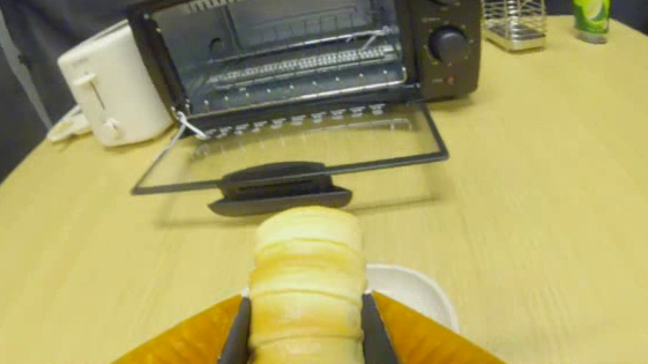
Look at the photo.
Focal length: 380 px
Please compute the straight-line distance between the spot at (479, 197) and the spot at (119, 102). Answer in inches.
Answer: 15.6 inches
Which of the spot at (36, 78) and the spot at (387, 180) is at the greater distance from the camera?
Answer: the spot at (36, 78)
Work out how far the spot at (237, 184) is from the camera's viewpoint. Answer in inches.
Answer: 10.4 inches
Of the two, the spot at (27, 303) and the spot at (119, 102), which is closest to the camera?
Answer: the spot at (27, 303)
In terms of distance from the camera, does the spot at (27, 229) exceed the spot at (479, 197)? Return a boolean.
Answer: true
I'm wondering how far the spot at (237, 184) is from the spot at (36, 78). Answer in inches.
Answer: 35.5 inches
